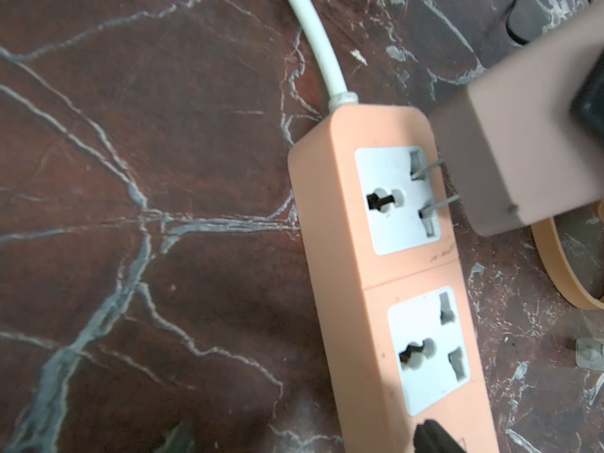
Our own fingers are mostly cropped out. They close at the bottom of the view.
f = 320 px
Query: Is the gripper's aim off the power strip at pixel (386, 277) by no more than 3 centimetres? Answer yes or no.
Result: no
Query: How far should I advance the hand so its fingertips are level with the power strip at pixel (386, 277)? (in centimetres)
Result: 2.8
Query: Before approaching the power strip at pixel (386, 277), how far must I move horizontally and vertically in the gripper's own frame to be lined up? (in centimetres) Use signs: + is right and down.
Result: (2.8, -3.4)
